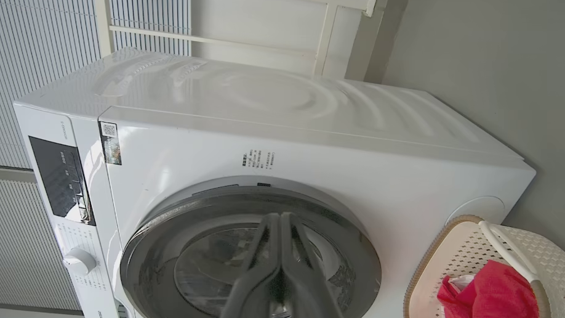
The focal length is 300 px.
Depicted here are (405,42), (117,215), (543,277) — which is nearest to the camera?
(543,277)

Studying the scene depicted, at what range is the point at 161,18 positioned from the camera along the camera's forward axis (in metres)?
1.311

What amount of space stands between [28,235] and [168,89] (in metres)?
1.692

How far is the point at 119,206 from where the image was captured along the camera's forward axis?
1.601 feet

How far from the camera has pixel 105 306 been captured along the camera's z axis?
61.4 cm

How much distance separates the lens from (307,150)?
464mm

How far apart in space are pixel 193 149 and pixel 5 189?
1703mm

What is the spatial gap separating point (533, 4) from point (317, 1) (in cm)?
78.9

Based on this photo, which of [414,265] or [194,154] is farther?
[414,265]

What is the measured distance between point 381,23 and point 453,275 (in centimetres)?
93.0

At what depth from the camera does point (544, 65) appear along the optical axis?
22.25 inches

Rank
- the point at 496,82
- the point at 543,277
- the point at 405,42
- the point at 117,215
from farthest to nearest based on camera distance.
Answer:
the point at 405,42, the point at 496,82, the point at 117,215, the point at 543,277

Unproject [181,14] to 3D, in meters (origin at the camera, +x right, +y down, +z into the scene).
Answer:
(-0.424, -0.593, 1.309)

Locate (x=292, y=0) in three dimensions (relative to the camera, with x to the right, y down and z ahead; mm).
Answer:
(35, -635, 1306)

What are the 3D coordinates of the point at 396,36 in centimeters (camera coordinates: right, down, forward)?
(41.4, -44.6, 118.5)

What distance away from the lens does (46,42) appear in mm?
1326

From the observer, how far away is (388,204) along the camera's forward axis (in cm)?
52.0

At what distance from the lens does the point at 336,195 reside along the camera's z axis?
50.5 centimetres

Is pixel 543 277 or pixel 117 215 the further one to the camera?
pixel 117 215

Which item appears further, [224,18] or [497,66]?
[224,18]

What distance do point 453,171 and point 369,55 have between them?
837 mm

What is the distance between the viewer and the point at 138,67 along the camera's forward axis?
0.647m

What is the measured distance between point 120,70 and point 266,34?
2.847 ft
